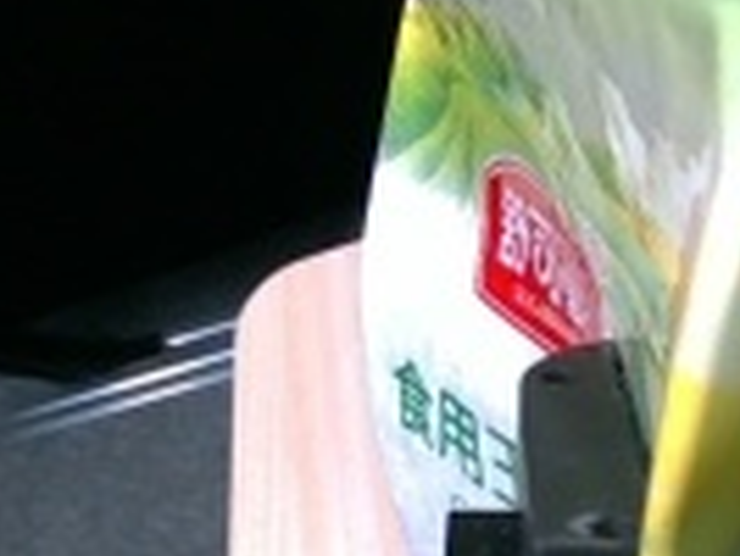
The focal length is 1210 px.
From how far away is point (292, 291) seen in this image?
41.6 centimetres

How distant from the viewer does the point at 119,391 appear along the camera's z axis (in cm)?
134.4

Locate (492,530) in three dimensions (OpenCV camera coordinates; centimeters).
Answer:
(0.9, 1.9, 9.1)

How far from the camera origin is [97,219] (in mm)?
1129

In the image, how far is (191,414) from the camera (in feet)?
4.213

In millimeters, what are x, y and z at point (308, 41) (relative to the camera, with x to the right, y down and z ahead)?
(-45, -185, 973)

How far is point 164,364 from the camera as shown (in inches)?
52.74

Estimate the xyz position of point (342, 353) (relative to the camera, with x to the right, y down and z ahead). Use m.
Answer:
(-0.008, 0.024, 0.392)

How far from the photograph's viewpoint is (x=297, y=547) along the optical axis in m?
0.355

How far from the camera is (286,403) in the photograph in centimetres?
38.9

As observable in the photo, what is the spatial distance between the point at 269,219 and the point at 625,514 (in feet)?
3.477

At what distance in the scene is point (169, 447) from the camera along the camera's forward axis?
1270mm

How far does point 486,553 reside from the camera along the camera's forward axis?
0.089 meters
